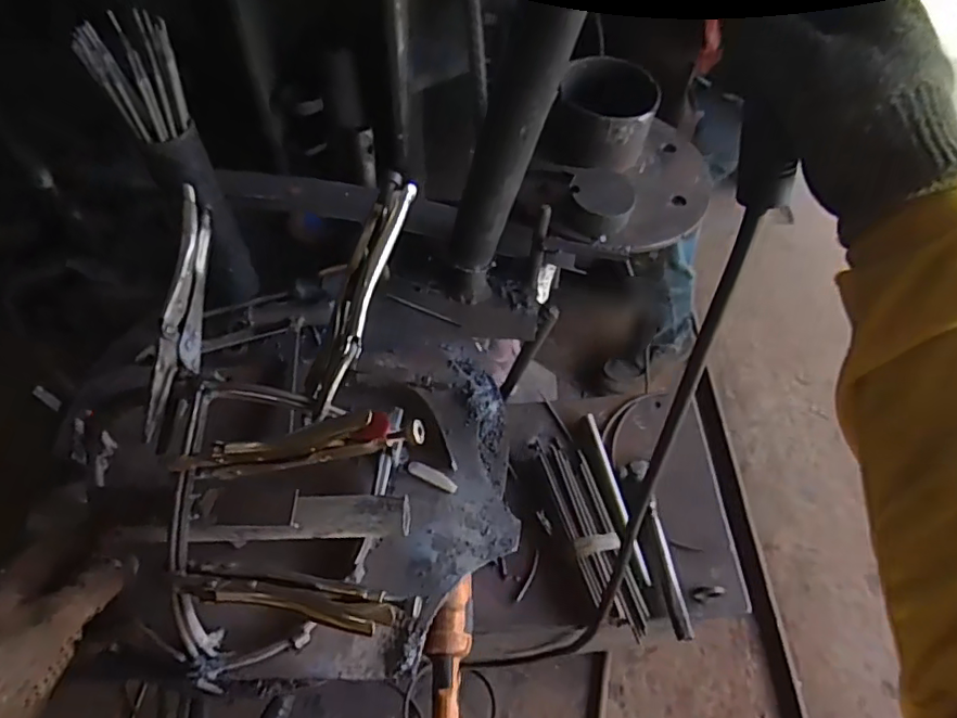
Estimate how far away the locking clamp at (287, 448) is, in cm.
41.0
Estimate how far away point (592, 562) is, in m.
0.823
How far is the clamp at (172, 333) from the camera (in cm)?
48.0
